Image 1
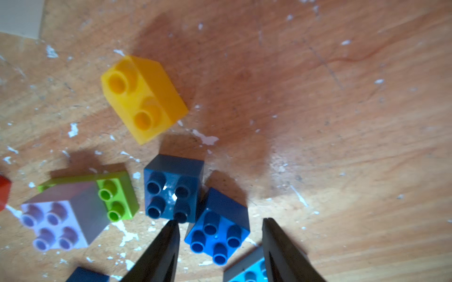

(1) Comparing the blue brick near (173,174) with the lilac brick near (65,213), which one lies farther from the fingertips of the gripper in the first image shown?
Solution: The lilac brick.
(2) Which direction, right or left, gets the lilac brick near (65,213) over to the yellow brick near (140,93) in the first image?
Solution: Right.
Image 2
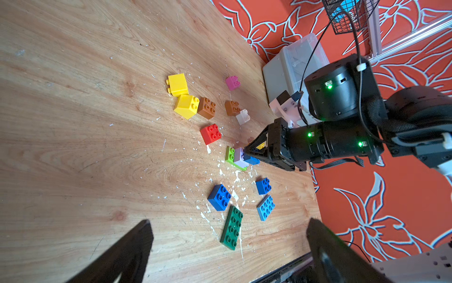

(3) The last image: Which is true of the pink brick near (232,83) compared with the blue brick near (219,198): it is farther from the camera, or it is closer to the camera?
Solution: Farther.
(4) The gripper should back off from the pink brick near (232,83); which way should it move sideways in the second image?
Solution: Left.
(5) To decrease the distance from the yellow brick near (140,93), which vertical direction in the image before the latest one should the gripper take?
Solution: Up.
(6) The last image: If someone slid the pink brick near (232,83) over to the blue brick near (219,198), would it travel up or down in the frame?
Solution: Down.
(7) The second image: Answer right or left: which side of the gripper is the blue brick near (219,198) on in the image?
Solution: Left.
